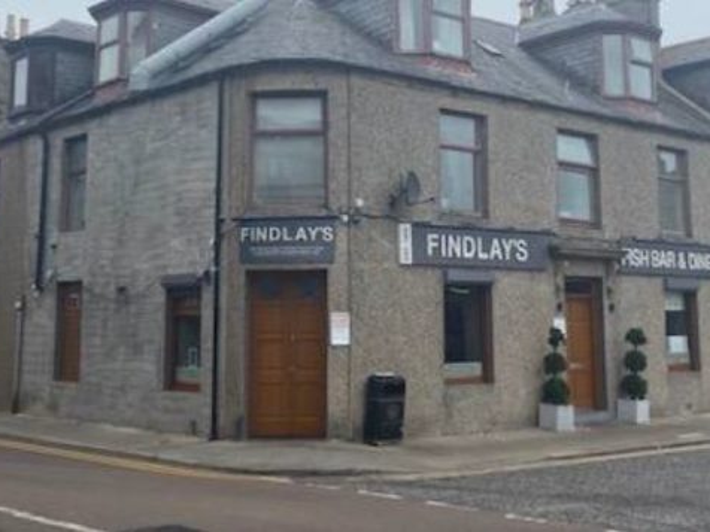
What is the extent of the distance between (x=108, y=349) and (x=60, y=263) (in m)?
2.76

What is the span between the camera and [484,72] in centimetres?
1931

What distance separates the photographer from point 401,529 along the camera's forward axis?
344 inches

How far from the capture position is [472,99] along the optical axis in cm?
1803

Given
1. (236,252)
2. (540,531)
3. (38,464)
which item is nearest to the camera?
(540,531)

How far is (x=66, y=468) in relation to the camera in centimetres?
1315

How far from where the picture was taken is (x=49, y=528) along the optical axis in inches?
339

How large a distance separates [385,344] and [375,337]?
0.25 meters

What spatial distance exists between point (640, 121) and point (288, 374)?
9929 mm

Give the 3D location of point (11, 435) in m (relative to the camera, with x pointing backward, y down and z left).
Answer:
(-17.25, 3.02, 6.09)

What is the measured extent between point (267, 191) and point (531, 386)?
6.22 meters

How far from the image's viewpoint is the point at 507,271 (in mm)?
17969

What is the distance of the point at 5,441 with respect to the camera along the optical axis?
667 inches

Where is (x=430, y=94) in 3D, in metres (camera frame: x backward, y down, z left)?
(-17.49, -3.15, -1.38)

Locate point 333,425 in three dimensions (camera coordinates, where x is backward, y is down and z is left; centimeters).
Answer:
(-1562, 260, 35)

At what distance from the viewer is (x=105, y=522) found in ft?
29.4

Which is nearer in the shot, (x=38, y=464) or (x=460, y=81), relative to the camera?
(x=38, y=464)

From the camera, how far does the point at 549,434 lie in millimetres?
17175

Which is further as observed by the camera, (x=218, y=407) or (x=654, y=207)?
(x=654, y=207)

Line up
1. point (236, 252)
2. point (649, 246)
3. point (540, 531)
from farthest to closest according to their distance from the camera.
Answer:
point (649, 246) → point (236, 252) → point (540, 531)

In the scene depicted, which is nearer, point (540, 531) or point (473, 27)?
point (540, 531)

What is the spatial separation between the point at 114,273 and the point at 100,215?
134 cm

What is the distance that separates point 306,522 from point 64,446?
318 inches
